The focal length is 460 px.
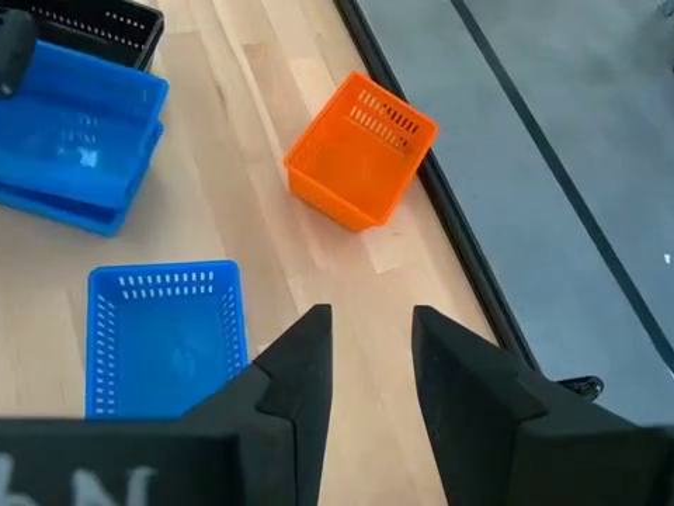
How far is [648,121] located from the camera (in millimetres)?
2238

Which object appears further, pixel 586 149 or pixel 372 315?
pixel 586 149

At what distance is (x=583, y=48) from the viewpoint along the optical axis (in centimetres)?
230.5

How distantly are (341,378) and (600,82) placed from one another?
95.69 inches

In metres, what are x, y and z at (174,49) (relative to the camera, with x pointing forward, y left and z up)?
(0.501, 0.182, 0.228)

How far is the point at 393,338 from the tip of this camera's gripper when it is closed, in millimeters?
350

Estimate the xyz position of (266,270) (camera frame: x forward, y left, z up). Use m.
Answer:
(0.437, 0.069, -0.017)

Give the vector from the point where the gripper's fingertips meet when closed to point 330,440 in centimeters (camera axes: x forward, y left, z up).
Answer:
(28.7, 1.4, -14.6)

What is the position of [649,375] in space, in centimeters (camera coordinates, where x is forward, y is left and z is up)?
(166.4, -114.2, -44.9)

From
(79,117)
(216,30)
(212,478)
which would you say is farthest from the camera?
(216,30)

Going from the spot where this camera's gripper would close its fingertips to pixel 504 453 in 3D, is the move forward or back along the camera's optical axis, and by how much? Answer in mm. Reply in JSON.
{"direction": "back", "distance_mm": 47}

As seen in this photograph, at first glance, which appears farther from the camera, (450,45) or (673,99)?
(673,99)

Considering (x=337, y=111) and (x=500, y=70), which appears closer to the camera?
(x=337, y=111)

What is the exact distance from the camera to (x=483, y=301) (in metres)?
0.49

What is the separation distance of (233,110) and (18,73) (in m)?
0.25

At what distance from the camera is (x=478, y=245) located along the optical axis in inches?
19.42

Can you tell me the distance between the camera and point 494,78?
6.663 feet

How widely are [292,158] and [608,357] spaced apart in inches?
64.98

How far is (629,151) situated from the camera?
2111mm

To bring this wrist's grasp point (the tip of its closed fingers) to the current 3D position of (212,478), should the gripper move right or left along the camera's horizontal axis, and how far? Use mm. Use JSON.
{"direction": "left", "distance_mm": 17}

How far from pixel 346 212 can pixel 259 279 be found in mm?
107

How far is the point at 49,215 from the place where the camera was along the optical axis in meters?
0.36

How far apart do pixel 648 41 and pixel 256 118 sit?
287.5 centimetres

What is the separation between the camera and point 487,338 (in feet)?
1.57

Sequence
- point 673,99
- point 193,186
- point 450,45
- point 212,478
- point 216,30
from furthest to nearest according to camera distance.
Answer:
point 673,99 → point 450,45 → point 216,30 → point 193,186 → point 212,478

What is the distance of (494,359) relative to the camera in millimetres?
77

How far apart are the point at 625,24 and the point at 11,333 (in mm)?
3125
